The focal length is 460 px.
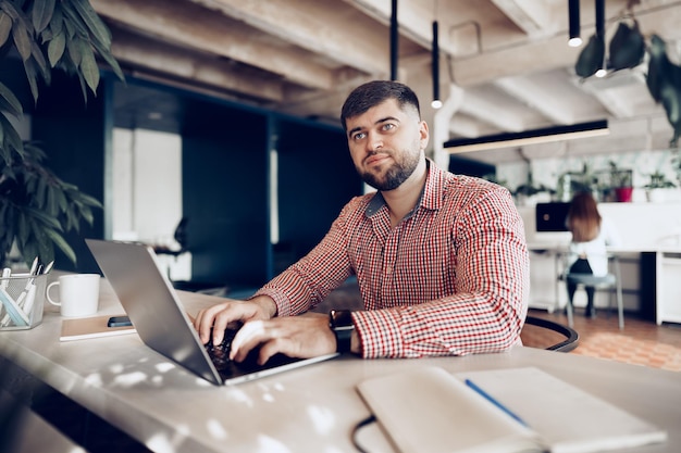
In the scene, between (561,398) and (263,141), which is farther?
(263,141)

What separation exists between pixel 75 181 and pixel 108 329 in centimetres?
370

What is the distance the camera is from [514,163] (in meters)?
14.1

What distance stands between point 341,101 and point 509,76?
7.87 ft

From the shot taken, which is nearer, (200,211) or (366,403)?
(366,403)

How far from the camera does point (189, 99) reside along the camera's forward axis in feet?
16.8

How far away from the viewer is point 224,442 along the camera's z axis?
1.94 ft

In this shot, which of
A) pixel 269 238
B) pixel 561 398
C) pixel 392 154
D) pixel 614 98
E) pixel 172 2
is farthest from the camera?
pixel 614 98

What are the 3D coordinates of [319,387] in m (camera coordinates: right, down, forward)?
(-0.04, 0.28, 0.79)

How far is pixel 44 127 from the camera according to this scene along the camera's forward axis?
4738 millimetres

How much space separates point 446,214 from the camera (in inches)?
56.8

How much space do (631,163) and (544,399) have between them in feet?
44.9

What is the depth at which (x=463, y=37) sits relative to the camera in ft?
18.0

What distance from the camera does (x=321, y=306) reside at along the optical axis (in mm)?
6008

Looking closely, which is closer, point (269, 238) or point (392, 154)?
point (392, 154)

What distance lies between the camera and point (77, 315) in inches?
55.5

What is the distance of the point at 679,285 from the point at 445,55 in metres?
3.88

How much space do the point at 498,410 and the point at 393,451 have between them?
0.49ft

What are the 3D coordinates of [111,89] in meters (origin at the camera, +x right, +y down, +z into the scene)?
(-2.09, -1.25, 4.17)

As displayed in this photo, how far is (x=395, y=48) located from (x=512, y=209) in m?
2.29

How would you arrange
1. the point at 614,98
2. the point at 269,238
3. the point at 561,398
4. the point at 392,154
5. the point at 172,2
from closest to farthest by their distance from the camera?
the point at 561,398 < the point at 392,154 < the point at 172,2 < the point at 269,238 < the point at 614,98

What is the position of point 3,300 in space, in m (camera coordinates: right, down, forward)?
(-0.86, 0.19, 1.17)

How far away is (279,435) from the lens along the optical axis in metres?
0.61
